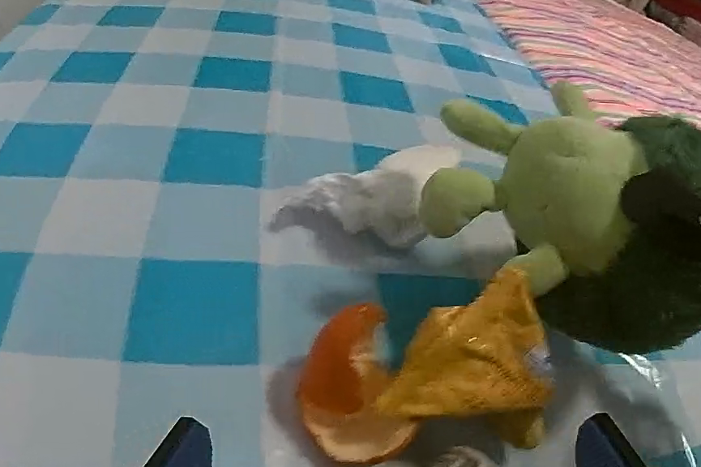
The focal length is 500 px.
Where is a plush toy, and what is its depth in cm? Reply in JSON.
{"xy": [591, 214], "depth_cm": 16.5}
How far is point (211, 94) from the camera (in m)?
0.308
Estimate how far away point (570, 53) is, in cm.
63.0
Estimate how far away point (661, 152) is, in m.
0.160
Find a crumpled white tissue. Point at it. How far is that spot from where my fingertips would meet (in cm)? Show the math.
Where the fingertips would meet: pixel (389, 423), depth ≈ 13.1 cm
Crumpled white tissue: pixel (372, 202), depth ≈ 23.4 cm
Ahead = object depth − fingertip depth = 23.4 − 13.1 = 10.3 cm
Right of the fingertips ≈ -0.8 cm
Down from the fingertips ≈ -7.8 cm
Total distance = √(ahead² + right² + down²) = √(10.3² + (-0.8)² + (-7.8)²) = 12.9 cm
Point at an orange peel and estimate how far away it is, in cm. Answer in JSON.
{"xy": [344, 400], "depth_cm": 16.6}
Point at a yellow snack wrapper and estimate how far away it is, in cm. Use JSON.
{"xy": [469, 368], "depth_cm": 16.4}
